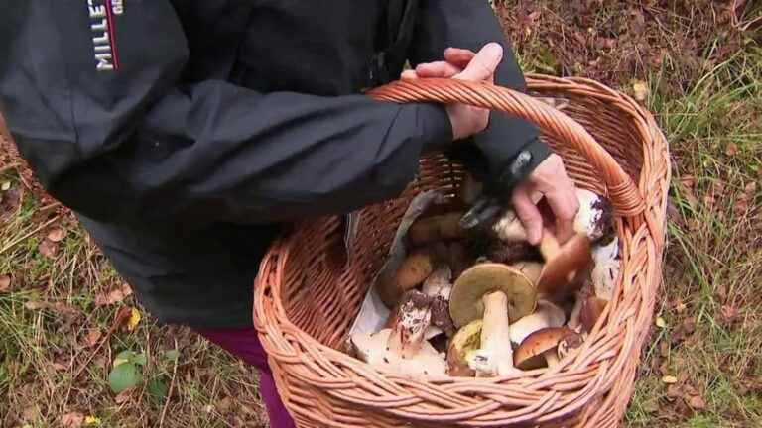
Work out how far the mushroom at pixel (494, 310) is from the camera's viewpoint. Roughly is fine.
1.6 m
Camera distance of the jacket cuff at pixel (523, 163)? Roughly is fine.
1.6 m
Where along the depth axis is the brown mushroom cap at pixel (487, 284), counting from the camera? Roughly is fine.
1.7 m
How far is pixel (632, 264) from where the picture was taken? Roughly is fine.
1.5 m
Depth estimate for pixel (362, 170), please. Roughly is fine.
1.4 m
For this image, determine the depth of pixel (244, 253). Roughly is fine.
1.6 m
